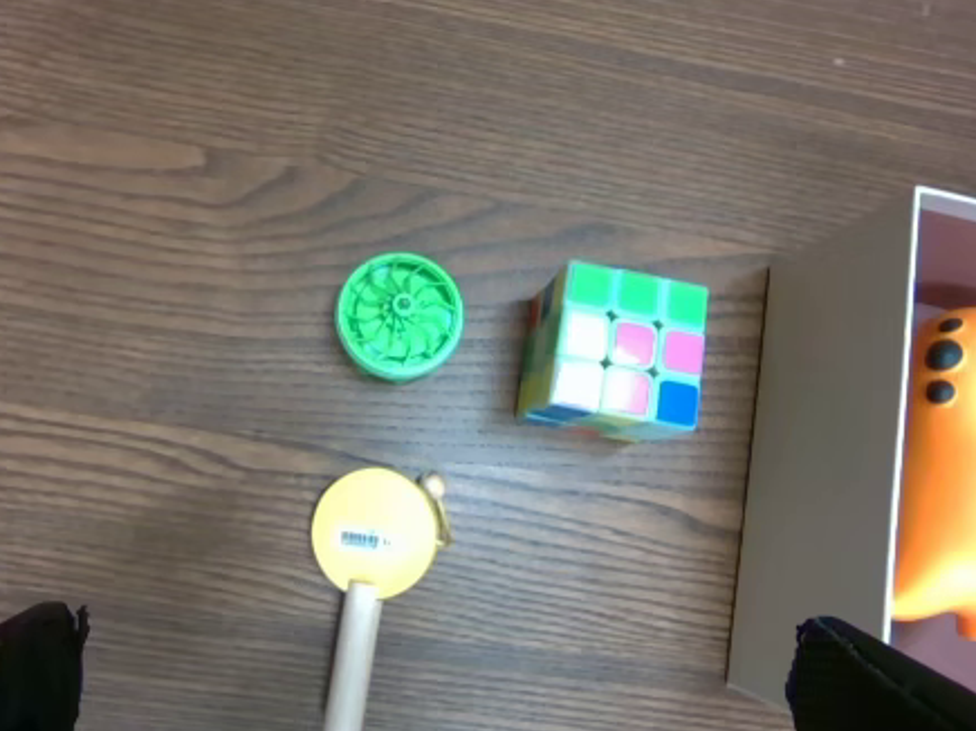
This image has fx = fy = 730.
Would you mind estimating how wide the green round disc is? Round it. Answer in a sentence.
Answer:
The width of the green round disc is 5 cm.
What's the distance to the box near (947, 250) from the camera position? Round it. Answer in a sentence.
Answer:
Relative to the camera, the box near (947, 250) sits at a depth of 29 cm.
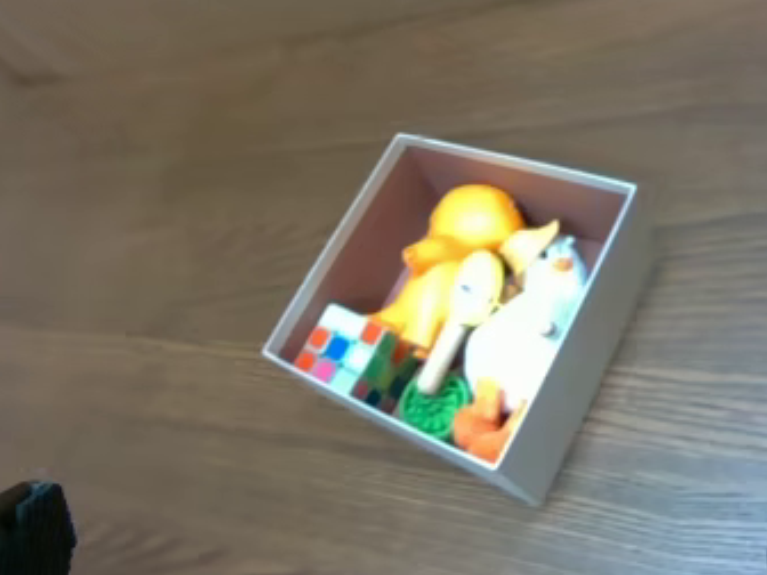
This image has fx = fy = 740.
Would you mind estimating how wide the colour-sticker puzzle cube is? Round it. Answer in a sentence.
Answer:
The width of the colour-sticker puzzle cube is 5 cm.
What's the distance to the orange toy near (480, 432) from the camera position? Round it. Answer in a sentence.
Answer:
Relative to the camera, the orange toy near (480, 432) sits at a depth of 46 cm.
